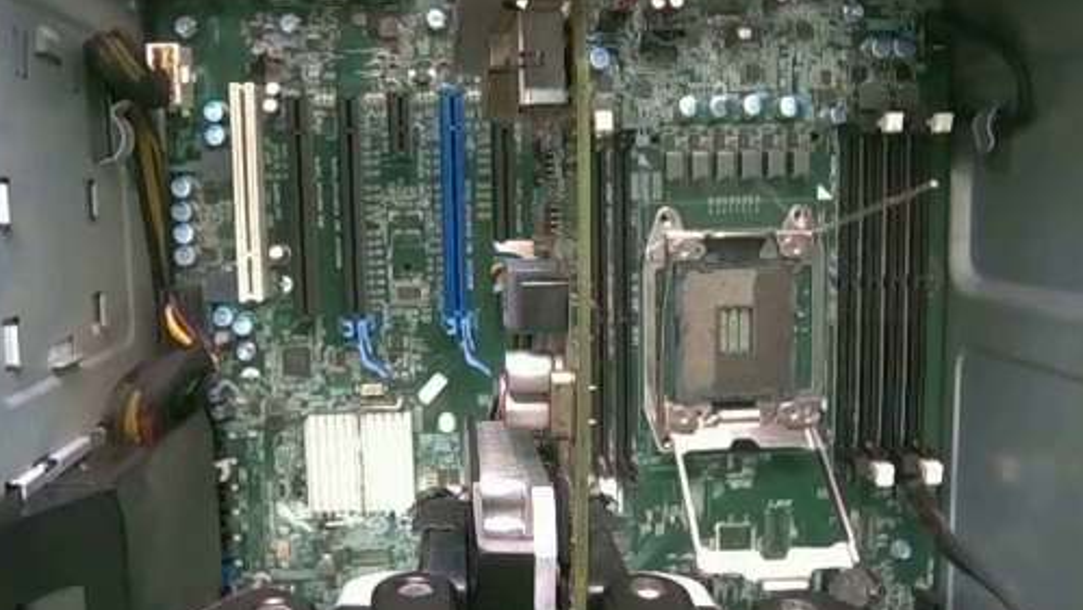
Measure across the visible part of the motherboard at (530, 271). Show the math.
Physical span ≈ 31.9 cm
Edge pixels: (179, 271), (940, 271)
Apparent span = 940 − 179 = 761 px
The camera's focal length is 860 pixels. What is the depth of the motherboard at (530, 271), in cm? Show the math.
Depth = focal length × physical span ÷ apparent span = 860 × 31.9 ÷ 761 = 36.0 cm
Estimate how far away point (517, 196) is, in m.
0.35
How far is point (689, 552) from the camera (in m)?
0.36
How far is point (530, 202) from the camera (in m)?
0.35
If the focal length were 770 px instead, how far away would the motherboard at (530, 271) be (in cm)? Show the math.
Depth = focal length × physical span ÷ apparent span = 770 × 31.9 ÷ 761 = 32.3 cm
